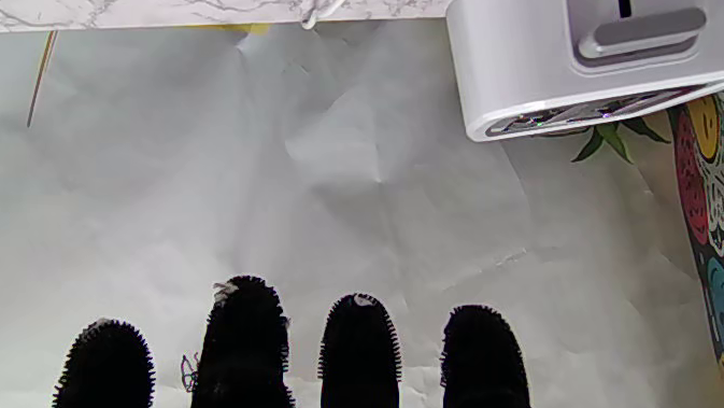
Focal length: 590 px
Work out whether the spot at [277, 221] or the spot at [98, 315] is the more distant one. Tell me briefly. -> Farther: the spot at [277, 221]
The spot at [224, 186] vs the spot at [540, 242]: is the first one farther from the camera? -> no
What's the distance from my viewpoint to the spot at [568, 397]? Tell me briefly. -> The spot at [568, 397] sits about 97.5 centimeters away.
